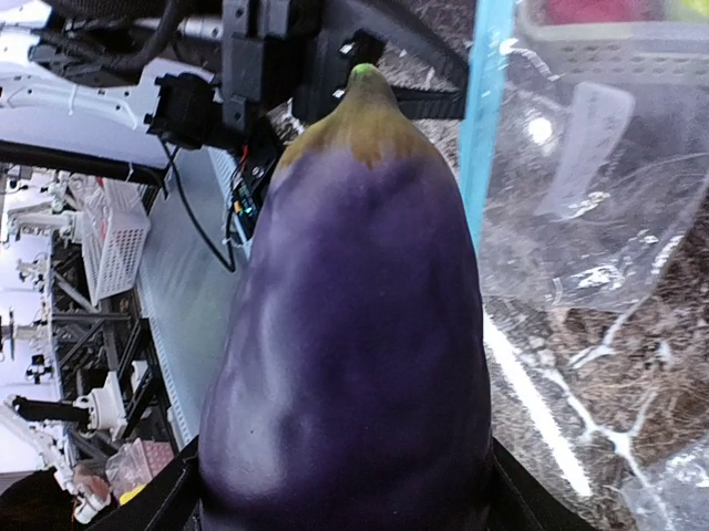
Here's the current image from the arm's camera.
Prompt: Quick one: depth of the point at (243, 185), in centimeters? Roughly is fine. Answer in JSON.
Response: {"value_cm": 48}

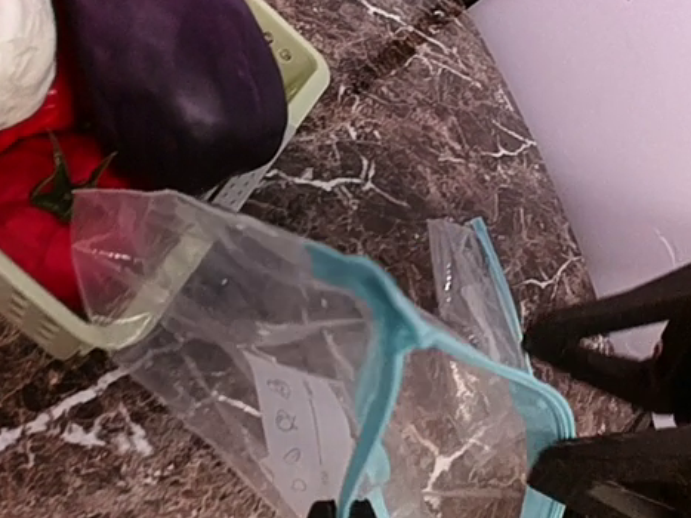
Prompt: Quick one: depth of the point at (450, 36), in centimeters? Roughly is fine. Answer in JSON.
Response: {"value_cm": 63}

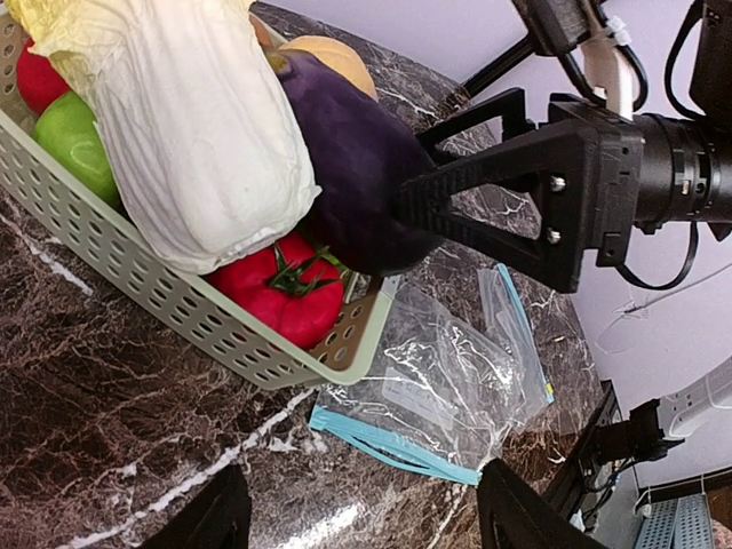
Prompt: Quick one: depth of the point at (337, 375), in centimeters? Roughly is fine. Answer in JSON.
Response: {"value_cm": 18}

